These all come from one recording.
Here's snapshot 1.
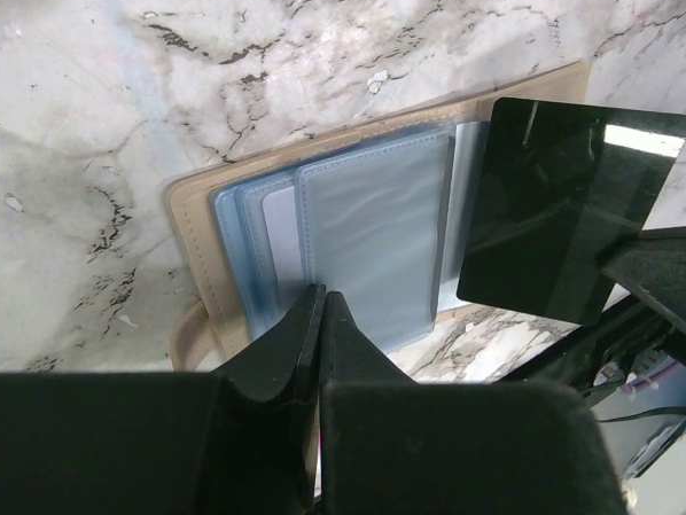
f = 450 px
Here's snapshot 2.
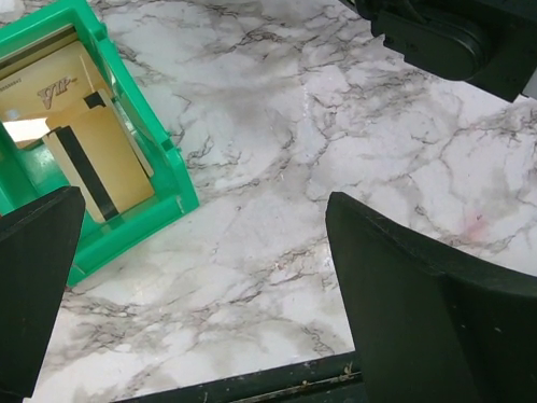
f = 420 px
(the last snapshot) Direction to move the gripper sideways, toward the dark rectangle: left.
